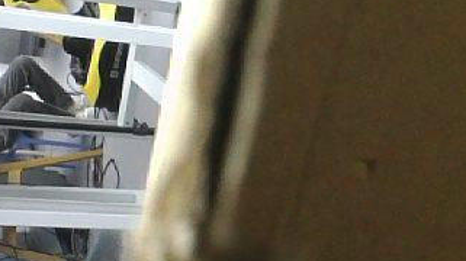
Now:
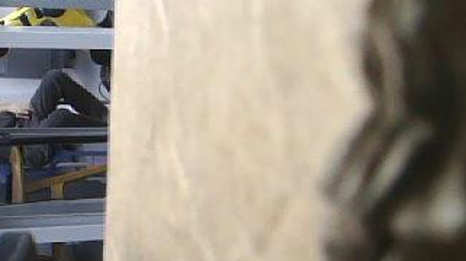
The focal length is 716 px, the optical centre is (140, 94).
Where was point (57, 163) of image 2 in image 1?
[15, 149]
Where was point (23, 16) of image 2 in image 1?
out of view
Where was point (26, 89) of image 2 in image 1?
out of view
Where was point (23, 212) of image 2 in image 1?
out of view
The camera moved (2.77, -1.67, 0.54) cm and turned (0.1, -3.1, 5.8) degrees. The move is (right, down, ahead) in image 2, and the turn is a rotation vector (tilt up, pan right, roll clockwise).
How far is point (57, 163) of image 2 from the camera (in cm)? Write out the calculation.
Same point in image 1: (15, 149)
Lens distortion: small
With the camera's turn undone = (15, 149) rotated by (-0.1, 3.1, -5.8) degrees = (61, 160)
Disparity in x = 61 - 57 = 4 px, too small to triangulate
Depth by eye ≈ 357.0 cm
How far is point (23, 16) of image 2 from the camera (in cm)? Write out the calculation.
Same point in image 1: out of view, so can't triangulate
Depth by eye ≈ 311.9 cm
